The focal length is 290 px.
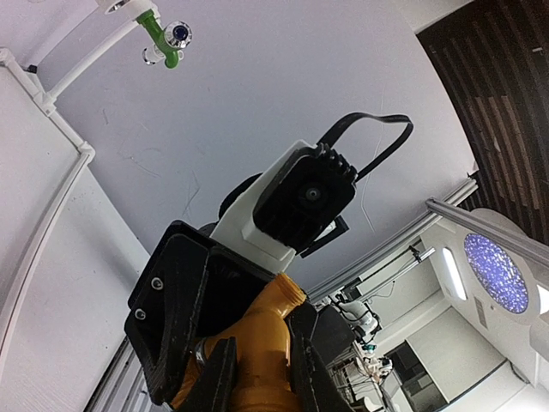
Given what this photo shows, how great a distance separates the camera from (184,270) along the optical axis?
12.9cm

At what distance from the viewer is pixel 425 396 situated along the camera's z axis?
3.67 metres

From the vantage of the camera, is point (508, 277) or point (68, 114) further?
point (508, 277)

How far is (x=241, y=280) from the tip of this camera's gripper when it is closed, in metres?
0.06

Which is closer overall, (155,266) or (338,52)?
(155,266)

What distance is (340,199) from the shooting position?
5.72 inches

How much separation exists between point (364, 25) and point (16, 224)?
91.2 cm

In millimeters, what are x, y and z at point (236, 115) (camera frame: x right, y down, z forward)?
(-77, -214, 711)

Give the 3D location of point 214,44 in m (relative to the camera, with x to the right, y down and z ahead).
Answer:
(-0.137, -0.403, 0.672)

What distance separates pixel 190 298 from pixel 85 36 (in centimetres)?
87.7

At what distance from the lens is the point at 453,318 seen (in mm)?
4343

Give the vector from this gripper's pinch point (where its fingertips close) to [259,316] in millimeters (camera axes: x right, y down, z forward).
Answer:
(-4, -4, 21)

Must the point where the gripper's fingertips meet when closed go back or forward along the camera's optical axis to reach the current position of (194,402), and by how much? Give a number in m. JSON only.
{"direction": "back", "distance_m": 0.038}

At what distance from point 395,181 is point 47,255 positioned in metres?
0.83

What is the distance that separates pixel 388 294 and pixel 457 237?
5.584 ft

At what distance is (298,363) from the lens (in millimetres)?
74

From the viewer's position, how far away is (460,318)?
425.3cm

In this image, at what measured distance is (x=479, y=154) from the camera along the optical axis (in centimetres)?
214.2

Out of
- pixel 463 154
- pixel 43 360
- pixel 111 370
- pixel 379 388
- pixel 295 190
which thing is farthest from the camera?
pixel 379 388

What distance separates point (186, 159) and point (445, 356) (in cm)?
541.4

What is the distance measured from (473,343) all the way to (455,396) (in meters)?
0.99

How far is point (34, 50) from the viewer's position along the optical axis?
1.882ft

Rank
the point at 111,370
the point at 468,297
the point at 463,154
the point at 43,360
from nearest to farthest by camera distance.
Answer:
the point at 43,360, the point at 111,370, the point at 463,154, the point at 468,297

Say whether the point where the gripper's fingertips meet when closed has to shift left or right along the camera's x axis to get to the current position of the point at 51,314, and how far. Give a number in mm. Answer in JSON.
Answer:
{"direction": "left", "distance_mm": 339}

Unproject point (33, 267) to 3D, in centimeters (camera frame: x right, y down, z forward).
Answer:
(-38.3, 10.9, 36.4)

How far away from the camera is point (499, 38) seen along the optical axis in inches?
47.38
